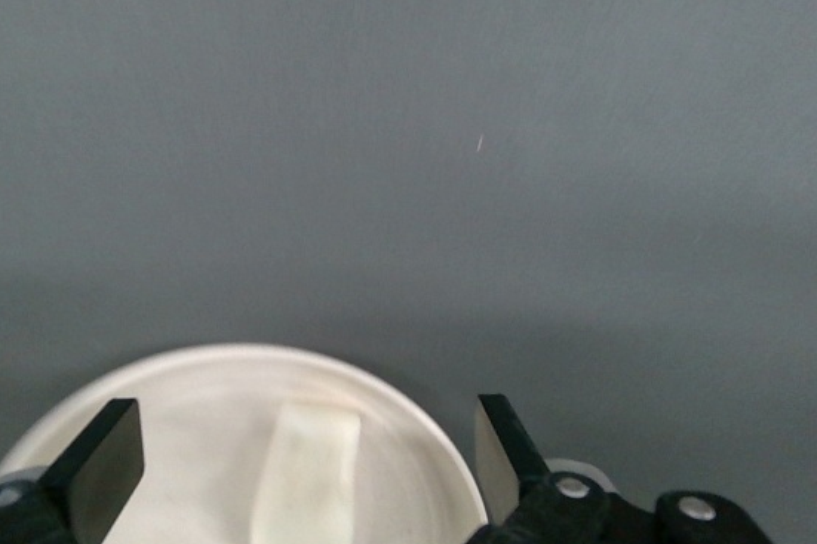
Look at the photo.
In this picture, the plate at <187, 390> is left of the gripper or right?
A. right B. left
B
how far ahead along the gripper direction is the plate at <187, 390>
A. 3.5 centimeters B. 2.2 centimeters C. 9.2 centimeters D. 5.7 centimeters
D
